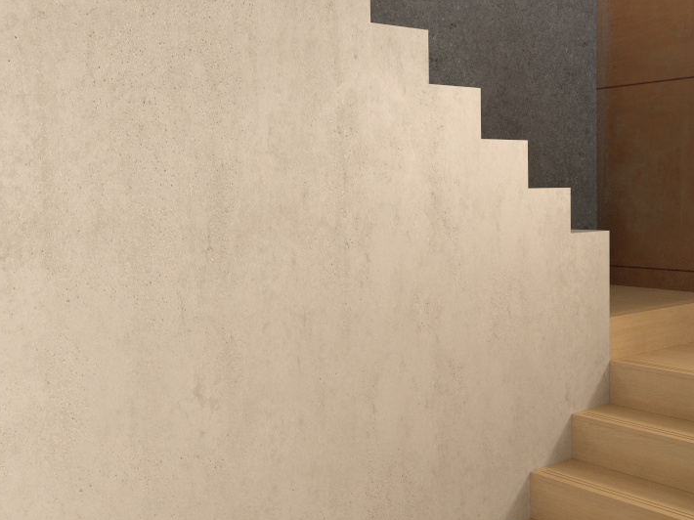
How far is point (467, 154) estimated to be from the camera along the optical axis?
3.04 meters

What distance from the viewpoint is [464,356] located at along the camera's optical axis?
3.09 metres

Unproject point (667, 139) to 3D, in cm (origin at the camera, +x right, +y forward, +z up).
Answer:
(164, 443, 62)

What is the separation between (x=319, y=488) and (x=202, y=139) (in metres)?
1.14

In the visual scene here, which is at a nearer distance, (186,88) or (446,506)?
(186,88)

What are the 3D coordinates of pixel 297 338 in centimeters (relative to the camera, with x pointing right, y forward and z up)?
(-15, 264, -24)

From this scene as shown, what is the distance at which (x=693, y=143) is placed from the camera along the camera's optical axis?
4.31m

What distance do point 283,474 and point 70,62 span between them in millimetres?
1337

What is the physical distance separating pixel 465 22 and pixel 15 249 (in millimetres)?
2663

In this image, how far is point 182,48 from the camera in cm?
236

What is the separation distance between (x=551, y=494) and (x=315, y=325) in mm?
1236

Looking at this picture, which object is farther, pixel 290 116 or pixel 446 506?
pixel 446 506

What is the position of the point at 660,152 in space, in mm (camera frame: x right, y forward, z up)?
(1620, 4460, 554)

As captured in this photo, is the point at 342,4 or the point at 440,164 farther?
the point at 440,164

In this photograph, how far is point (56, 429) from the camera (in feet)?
7.24

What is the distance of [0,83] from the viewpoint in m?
2.07

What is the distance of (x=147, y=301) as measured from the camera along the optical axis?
2337mm

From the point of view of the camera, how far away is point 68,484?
2.24 m

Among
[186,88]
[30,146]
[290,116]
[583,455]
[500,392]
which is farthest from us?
[583,455]

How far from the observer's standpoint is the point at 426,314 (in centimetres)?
296

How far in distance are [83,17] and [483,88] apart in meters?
2.43

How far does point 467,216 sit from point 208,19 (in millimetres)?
1168

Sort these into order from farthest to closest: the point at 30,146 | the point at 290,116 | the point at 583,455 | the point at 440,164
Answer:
1. the point at 583,455
2. the point at 440,164
3. the point at 290,116
4. the point at 30,146
